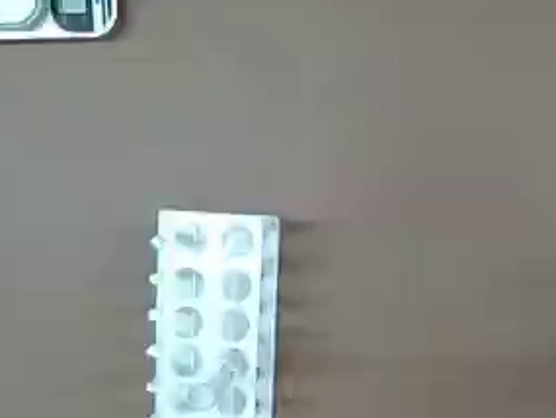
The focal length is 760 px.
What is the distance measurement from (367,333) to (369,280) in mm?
45

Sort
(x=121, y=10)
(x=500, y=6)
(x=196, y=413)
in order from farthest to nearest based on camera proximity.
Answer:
(x=121, y=10) → (x=500, y=6) → (x=196, y=413)

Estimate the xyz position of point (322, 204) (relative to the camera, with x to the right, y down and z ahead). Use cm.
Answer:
(3.9, -0.3, 64.1)

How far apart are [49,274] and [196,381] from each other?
0.620 ft

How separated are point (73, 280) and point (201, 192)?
0.436ft

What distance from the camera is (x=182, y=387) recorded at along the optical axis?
0.56 meters

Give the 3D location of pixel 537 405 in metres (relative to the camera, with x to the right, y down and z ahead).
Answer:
(0.222, 0.168, 0.615)

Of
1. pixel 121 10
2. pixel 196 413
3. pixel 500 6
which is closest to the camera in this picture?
pixel 196 413

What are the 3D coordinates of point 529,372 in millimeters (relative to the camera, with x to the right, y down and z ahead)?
(215, 139, 616)

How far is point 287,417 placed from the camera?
2.116 feet

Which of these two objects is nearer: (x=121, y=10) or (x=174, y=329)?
(x=174, y=329)

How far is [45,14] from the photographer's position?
2.119 feet

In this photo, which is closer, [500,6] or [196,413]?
[196,413]

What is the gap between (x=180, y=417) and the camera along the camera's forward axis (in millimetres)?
558

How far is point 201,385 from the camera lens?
554mm

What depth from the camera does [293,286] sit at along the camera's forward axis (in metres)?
0.64

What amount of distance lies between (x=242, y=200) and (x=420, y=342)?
19.2 centimetres

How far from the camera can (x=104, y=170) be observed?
66.6cm

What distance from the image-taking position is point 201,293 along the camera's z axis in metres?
0.56

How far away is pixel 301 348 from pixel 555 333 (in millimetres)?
218

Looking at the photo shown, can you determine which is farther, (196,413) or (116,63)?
(116,63)

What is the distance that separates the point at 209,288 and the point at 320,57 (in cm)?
21.7

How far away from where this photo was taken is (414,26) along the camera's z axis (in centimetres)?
63.1
